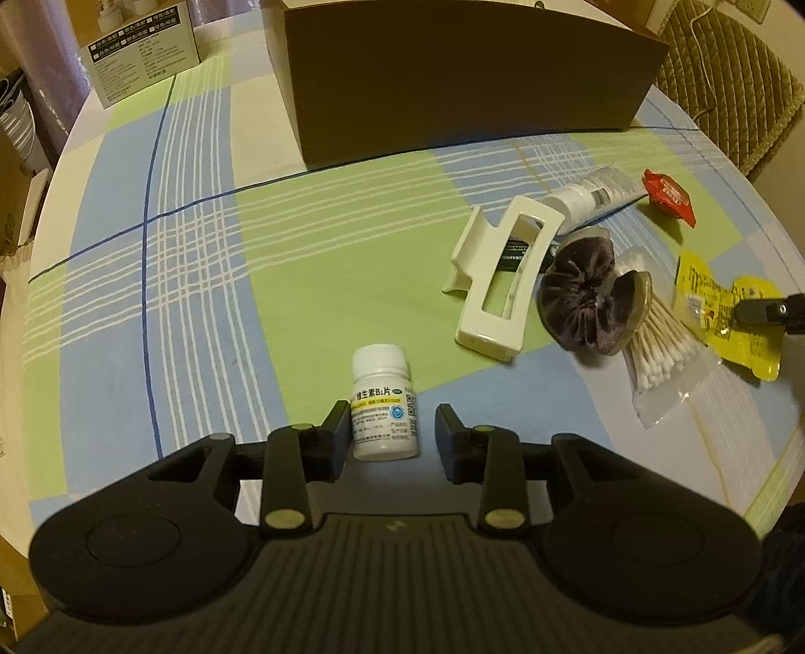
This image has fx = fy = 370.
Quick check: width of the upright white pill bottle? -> approx. 2.7 centimetres
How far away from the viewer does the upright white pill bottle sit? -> approx. 14.5 centimetres
